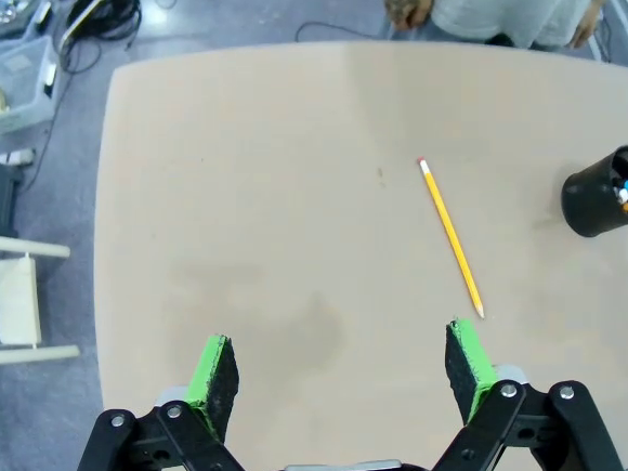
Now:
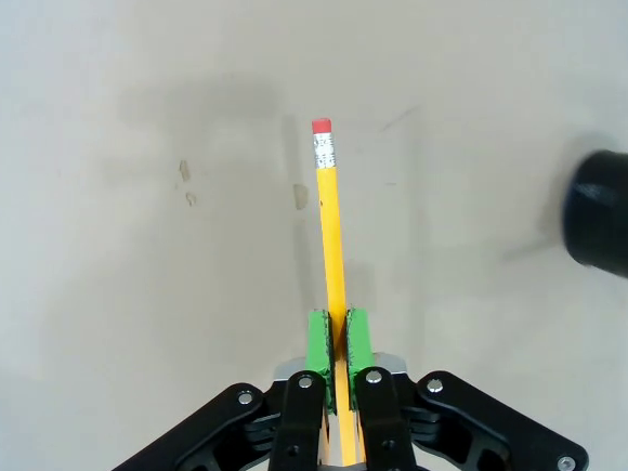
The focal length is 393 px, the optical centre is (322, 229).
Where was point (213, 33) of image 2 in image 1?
[393, 114]
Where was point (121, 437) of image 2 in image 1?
[314, 332]
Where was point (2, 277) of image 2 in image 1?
[259, 220]
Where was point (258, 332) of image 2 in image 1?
[412, 255]
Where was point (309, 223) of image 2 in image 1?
[437, 200]
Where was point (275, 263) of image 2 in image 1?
[422, 218]
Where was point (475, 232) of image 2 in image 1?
[515, 210]
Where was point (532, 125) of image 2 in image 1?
[537, 159]
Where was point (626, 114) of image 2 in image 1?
[593, 153]
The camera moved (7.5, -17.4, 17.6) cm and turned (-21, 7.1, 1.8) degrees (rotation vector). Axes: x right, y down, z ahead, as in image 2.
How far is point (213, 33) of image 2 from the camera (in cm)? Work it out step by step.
Match in image 1: (393, 114)
Lens distortion: too large to triangulate
Estimated depth ≈ 16.7 cm
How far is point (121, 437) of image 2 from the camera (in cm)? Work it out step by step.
Match in image 1: (314, 332)
Lens distortion: too large to triangulate
Estimated depth ≈ 20.5 cm
